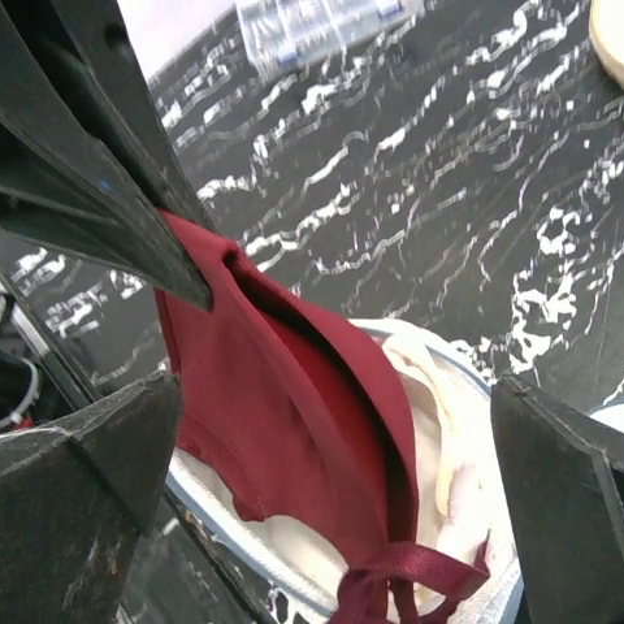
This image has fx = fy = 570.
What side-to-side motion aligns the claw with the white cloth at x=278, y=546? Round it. Best guess: 3 centimetres left.
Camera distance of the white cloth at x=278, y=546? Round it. Roughly 24 centimetres.
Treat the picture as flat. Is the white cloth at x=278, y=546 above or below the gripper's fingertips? The white cloth at x=278, y=546 appears below the gripper's fingertips in the picture.
